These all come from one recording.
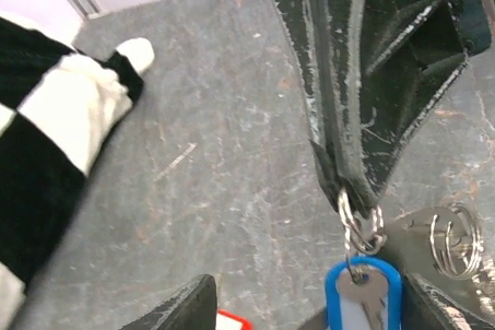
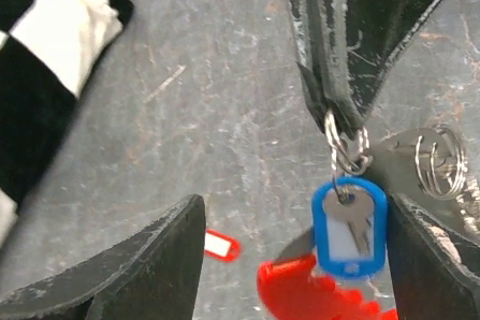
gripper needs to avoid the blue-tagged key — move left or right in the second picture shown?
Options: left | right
left
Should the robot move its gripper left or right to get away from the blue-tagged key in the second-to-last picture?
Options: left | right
left
